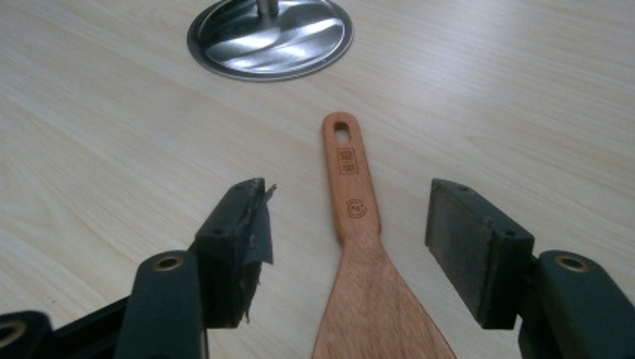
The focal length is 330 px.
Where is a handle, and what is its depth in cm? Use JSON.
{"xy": [358, 225], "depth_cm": 17.2}
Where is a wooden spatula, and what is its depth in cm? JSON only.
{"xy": [378, 325], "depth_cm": 14.7}
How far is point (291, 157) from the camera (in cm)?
21.2
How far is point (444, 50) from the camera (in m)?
0.281
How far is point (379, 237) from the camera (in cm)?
17.0
